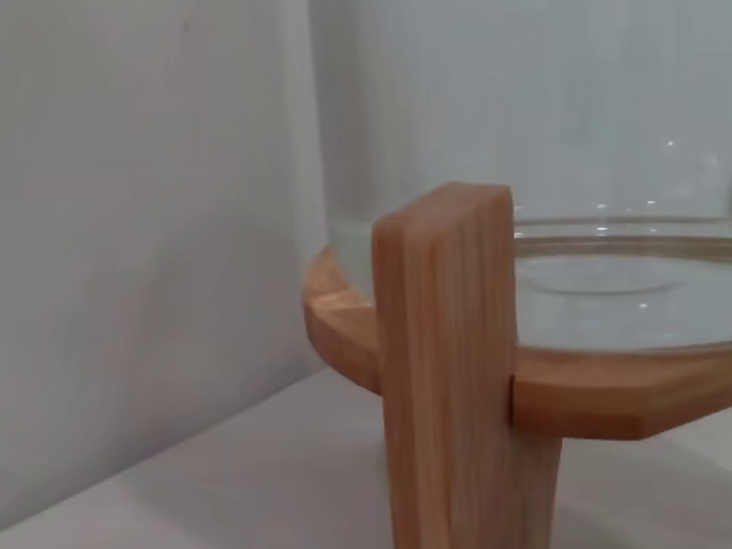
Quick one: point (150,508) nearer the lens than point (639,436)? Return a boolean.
false
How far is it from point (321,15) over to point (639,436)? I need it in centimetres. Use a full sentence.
Point (321,15) and point (639,436) are 12.2 cm apart.
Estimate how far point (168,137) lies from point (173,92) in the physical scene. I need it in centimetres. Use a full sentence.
Point (173,92) and point (168,137) are 1.7 cm apart.
